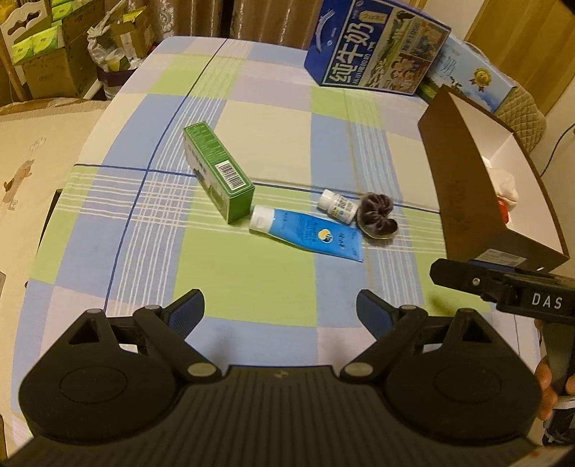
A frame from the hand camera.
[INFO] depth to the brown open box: 32.7 cm
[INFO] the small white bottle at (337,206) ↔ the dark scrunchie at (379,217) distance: 5.5 cm
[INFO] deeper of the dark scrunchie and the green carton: the dark scrunchie
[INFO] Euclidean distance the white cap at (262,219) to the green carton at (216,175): 6.7 cm
